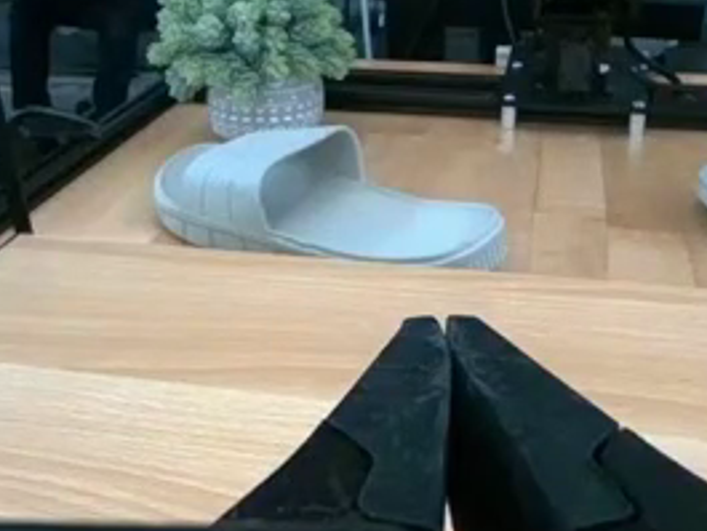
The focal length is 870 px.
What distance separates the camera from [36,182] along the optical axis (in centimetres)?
61.1

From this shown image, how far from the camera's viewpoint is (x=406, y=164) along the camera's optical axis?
0.664 m

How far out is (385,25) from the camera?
1.075 meters

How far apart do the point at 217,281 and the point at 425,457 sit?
36.0 centimetres

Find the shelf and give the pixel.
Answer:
(302, 414)

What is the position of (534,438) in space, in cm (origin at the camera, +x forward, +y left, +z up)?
(7.3, -1.5, -1.4)

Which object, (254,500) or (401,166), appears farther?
(401,166)

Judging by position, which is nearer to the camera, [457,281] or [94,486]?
[94,486]

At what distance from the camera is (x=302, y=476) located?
0.066 meters

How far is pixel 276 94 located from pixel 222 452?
39.2 cm

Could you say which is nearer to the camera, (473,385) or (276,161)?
(473,385)

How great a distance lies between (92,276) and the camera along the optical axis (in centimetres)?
43.1

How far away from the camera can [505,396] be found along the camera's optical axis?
8.1cm

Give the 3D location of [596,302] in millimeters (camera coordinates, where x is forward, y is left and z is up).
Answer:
(395, -111, -17)

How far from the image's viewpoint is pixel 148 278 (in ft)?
1.401

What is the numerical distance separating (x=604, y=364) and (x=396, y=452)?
12.01 inches

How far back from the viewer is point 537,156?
67.7 cm

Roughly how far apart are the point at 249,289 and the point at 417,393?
339 millimetres
